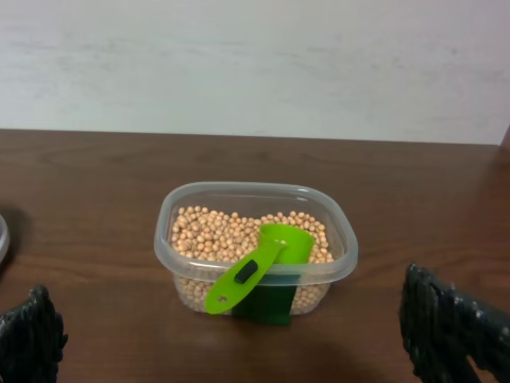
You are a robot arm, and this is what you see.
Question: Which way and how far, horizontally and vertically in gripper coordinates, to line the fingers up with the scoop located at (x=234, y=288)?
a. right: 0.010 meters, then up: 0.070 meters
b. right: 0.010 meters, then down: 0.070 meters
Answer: b.

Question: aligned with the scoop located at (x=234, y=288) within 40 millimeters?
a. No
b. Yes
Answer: a.

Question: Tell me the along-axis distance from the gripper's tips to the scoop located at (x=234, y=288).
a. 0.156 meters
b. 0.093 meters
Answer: b.

